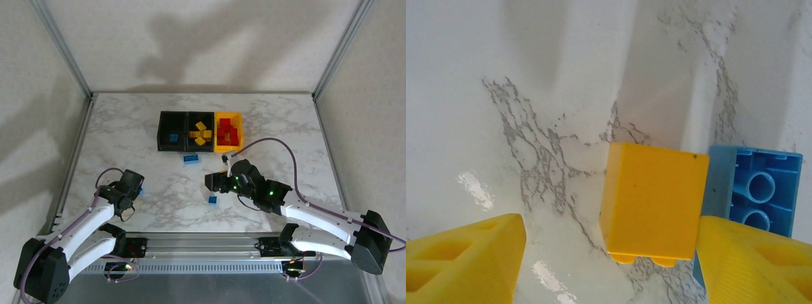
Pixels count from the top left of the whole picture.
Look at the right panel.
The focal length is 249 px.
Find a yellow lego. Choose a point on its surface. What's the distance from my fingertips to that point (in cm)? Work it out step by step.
Where the fingertips would meet: at (610, 228), depth ≈ 9.5 cm
Yellow lego: at (653, 199), depth ≈ 8.6 cm
Forward = object depth − fingertip depth = 8.6 − 9.5 = -0.9 cm
Right of the fingertips ≈ 1.5 cm
Down from the fingertips ≈ -1.3 cm
Total distance = √(forward² + right² + down²) = √((-0.9)² + 1.5² + (-1.3)²) = 2.2 cm
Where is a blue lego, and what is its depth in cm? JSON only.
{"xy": [751, 190], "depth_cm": 10.7}
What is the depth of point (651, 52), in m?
0.12
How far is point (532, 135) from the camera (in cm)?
11.0
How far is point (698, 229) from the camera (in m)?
0.09
